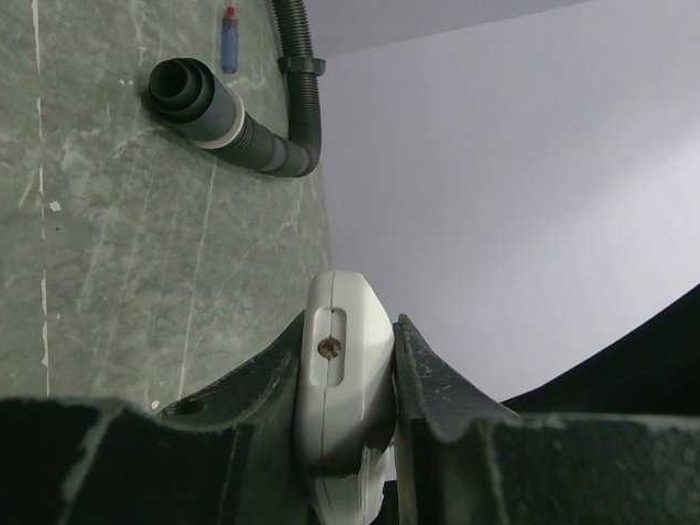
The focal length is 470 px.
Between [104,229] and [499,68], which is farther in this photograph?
[499,68]

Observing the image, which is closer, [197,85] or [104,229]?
[104,229]

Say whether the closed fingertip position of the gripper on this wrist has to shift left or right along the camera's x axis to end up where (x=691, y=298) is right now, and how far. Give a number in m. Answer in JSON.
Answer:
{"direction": "right", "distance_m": 0.113}

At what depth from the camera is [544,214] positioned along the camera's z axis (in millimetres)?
810

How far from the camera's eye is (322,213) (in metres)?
0.83

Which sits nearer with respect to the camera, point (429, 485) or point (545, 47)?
point (429, 485)

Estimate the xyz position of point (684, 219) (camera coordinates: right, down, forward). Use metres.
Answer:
(0.566, -0.073, 0.760)

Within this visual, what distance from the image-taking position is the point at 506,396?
0.79 metres

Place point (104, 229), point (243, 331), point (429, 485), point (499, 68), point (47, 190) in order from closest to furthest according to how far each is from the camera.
point (429, 485)
point (47, 190)
point (104, 229)
point (243, 331)
point (499, 68)

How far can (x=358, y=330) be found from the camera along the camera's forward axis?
10.4 cm

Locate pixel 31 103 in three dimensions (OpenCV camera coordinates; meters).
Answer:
(-0.173, -0.087, 0.266)

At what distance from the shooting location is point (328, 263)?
2.712 feet

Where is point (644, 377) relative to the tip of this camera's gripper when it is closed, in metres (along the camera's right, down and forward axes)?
(0.098, 0.021, 0.005)

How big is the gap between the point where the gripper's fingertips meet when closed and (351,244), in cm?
73.0

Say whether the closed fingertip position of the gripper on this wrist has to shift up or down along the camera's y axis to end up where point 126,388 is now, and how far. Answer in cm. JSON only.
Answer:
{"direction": "down", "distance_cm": 6.1}

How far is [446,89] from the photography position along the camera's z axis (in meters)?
0.88

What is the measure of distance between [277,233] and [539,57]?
1.996 feet

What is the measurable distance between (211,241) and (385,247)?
467mm

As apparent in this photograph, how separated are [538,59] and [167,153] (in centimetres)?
73.1

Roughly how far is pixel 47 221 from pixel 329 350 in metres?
0.23

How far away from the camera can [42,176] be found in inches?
10.48

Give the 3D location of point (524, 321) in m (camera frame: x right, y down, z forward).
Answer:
(0.301, 0.101, 0.794)

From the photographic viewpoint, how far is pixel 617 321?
30.01 inches

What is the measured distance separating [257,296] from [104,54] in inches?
10.58

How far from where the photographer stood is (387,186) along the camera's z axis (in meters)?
0.88

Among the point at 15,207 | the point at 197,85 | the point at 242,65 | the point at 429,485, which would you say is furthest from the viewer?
the point at 242,65

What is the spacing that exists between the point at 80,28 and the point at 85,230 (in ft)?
0.44
